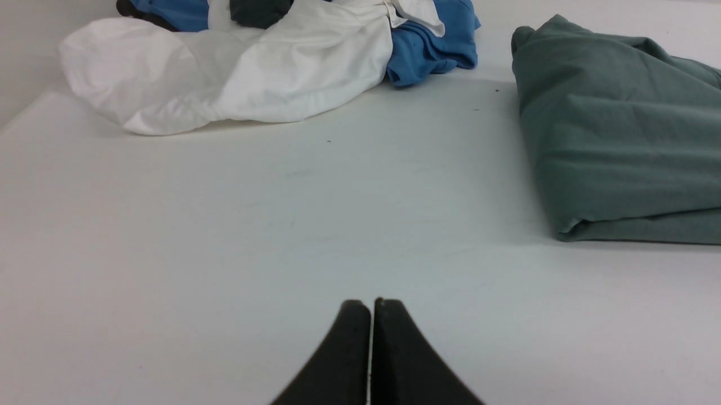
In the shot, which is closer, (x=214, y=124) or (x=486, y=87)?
(x=214, y=124)

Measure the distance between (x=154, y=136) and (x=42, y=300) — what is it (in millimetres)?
168

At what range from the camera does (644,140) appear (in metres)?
0.355

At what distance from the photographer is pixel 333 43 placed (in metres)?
0.466

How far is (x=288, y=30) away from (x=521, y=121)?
0.722ft

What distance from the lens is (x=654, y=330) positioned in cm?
28.4

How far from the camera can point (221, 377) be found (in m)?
0.254

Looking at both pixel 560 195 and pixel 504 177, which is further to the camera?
pixel 504 177

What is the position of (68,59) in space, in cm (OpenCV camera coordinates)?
(-25.3, -12.9, 43.9)

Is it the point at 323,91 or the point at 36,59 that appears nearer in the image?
the point at 323,91

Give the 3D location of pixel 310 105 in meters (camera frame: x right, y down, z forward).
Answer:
(-0.046, -0.090, 0.443)

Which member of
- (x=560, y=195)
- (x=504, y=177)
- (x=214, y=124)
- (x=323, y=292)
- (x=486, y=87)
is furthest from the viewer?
(x=486, y=87)

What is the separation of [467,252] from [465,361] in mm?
81

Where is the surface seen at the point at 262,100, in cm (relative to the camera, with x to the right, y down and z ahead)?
(-8.5, -9.1, 42.8)

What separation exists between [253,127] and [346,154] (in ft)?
0.282

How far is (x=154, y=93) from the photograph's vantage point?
0.438 m

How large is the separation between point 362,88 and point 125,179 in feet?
0.718

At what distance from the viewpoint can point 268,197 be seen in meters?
0.361

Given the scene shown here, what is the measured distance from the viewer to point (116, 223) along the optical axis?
13.20 inches

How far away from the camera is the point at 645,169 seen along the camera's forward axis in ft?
1.106

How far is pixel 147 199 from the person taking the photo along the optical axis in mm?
353

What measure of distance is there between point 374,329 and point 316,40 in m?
0.401

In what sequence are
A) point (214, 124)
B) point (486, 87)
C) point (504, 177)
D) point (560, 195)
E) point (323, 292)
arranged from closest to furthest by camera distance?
point (323, 292) < point (560, 195) < point (504, 177) < point (214, 124) < point (486, 87)
